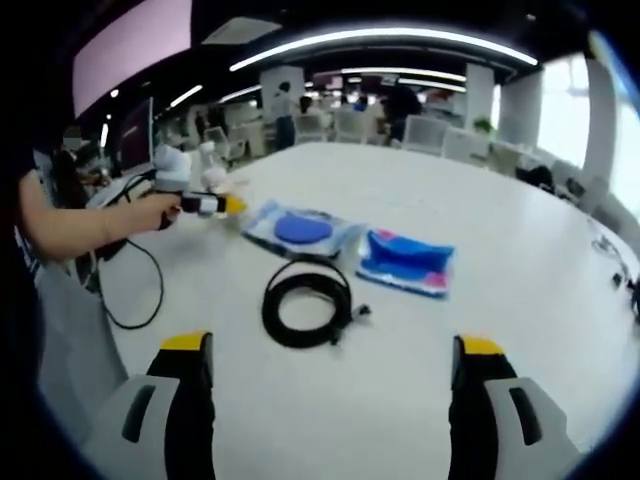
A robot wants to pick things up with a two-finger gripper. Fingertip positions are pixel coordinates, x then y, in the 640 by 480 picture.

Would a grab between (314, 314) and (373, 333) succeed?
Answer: Yes

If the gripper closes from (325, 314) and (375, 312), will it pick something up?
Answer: Yes

